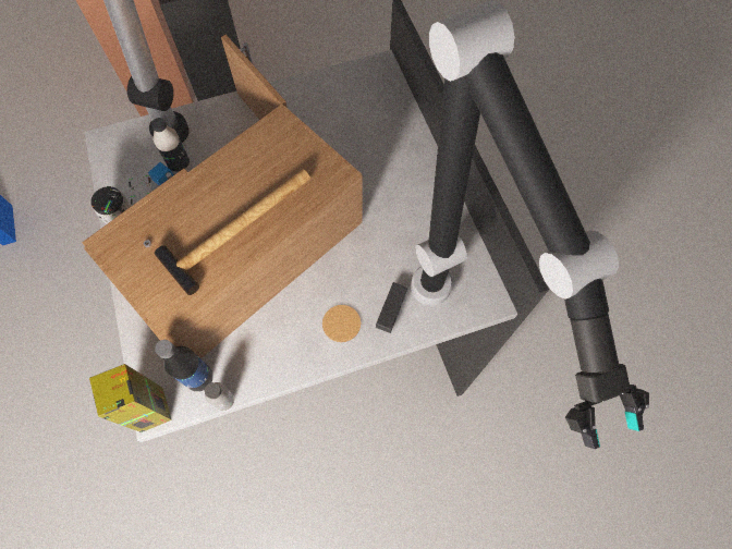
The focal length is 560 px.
Q1. When you look at this photo, can you tell me which of the two, the block at (x=391, y=307) or the box at (x=130, y=399), is positioned farther away from the camera that took it?
[A] the block
[B] the box
A1. [A] the block

Q2. When you look at this photo, can you tell me which of the two, the surface at (x=66, y=355) or the hammer at (x=224, y=234), is positioned farther away from the camera that took it?
[A] the hammer at (x=224, y=234)
[B] the surface at (x=66, y=355)
A2. [B] the surface at (x=66, y=355)

Q3. When you look at this photo, can you tell me which of the two, the surface at (x=8, y=465) or the bottle at (x=219, y=395), is positioned farther away from the camera that took it?
[A] the surface at (x=8, y=465)
[B] the bottle at (x=219, y=395)
A3. [A] the surface at (x=8, y=465)

Q4. When you look at this photo, can you tell me which of the two, the surface at (x=554, y=305) or the surface at (x=210, y=397), is positioned farther away from the camera that took it?
[A] the surface at (x=554, y=305)
[B] the surface at (x=210, y=397)
A4. [A] the surface at (x=554, y=305)

Q5. When you look at this photo, can you tell me which of the two, the surface at (x=537, y=208) or the surface at (x=543, y=436), is positioned farther away from the camera that took it?
[A] the surface at (x=543, y=436)
[B] the surface at (x=537, y=208)
A5. [A] the surface at (x=543, y=436)

Q6. distance camera the surface at (x=293, y=215)
[A] 111.0 cm
[B] 513.5 cm
[C] 51.6 cm
[D] 238.8 cm
A6. [A] 111.0 cm

